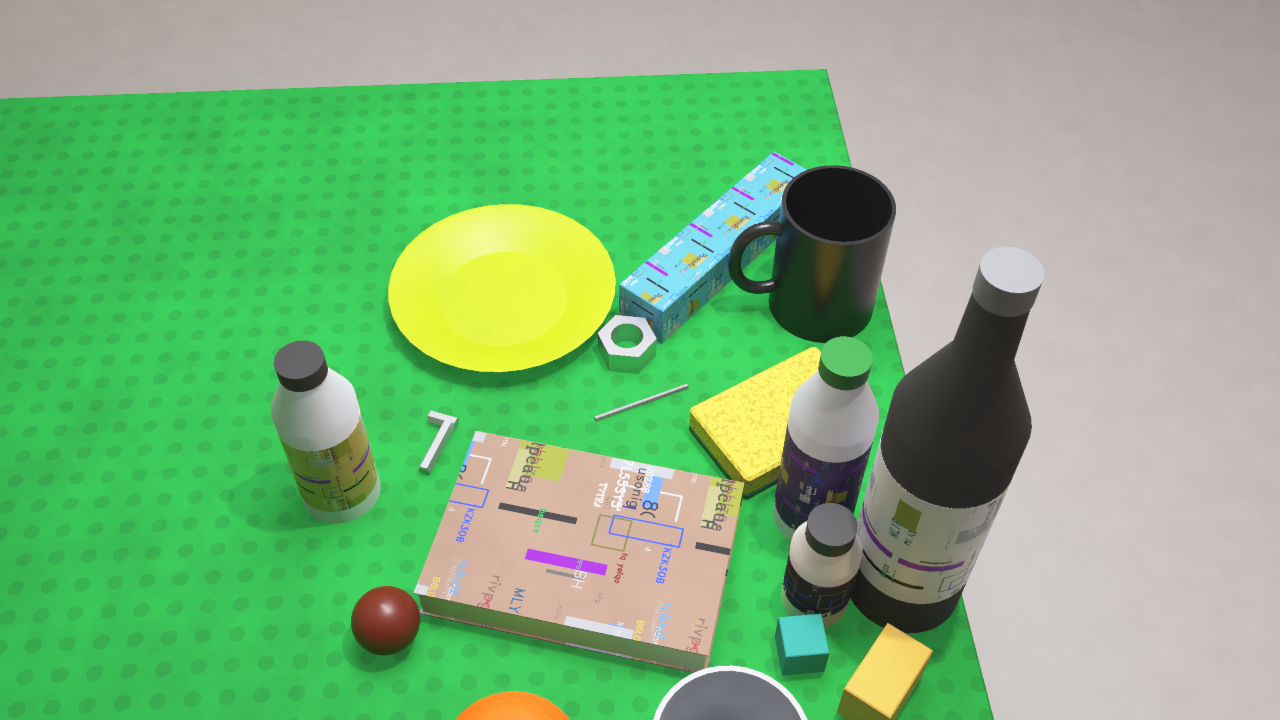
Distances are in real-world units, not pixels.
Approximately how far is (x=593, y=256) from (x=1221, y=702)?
1095 mm

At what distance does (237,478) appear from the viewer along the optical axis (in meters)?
0.86

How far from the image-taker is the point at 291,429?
76.4cm

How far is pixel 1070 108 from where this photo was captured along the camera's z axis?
2.29 m

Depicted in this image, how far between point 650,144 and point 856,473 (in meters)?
0.43

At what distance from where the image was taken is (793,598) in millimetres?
784

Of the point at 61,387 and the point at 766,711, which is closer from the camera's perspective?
the point at 766,711

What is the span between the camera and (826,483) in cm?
77.2

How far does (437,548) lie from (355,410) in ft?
0.34

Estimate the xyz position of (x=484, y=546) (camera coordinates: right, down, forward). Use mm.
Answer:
(-101, 121, 800)

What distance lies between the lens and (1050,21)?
2.46 metres

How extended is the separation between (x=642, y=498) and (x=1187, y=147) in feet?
5.82

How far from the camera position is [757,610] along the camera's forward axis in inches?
31.66

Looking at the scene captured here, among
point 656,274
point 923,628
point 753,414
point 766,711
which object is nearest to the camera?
point 766,711

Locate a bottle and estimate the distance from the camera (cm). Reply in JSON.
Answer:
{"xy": [822, 564], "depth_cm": 74.4}

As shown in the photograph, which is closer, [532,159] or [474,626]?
[474,626]

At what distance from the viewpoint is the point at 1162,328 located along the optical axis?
1952mm

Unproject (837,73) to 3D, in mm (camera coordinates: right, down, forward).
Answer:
(375, -544, 2347)
